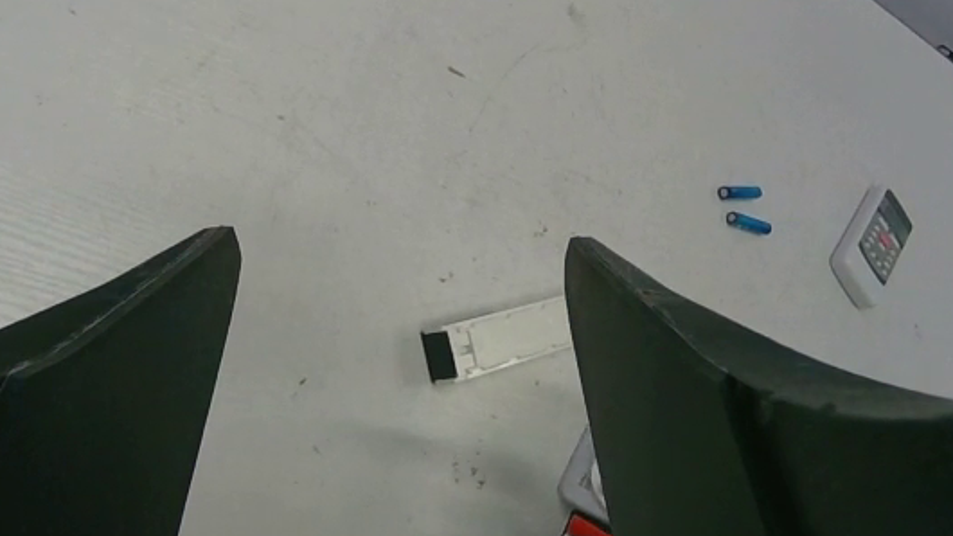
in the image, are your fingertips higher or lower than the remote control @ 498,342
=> higher
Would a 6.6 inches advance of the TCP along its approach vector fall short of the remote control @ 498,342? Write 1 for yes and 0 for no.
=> 0
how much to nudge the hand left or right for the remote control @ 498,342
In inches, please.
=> 1.7 inches to the right
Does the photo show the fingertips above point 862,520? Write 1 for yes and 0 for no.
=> 1
